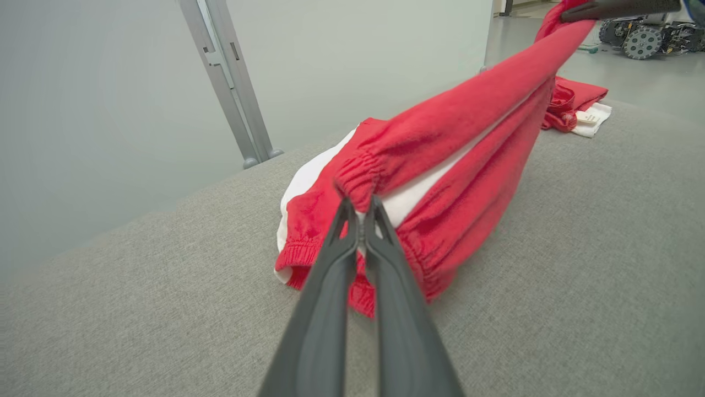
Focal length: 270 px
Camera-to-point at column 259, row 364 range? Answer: 17.7 cm from the camera.
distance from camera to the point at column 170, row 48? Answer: Maybe 50.9 cm.
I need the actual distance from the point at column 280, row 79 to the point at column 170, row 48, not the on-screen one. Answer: Estimated: 23.0 cm.
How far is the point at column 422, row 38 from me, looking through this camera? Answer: Roughly 85.6 cm.
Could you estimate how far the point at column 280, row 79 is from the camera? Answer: Close to 65.3 cm.
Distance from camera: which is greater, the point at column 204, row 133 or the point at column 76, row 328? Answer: The point at column 204, row 133 sits farther back.
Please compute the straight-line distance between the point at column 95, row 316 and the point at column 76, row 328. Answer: Looks like 1.6 cm.
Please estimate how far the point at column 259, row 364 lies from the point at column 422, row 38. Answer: 95.2 cm or so.
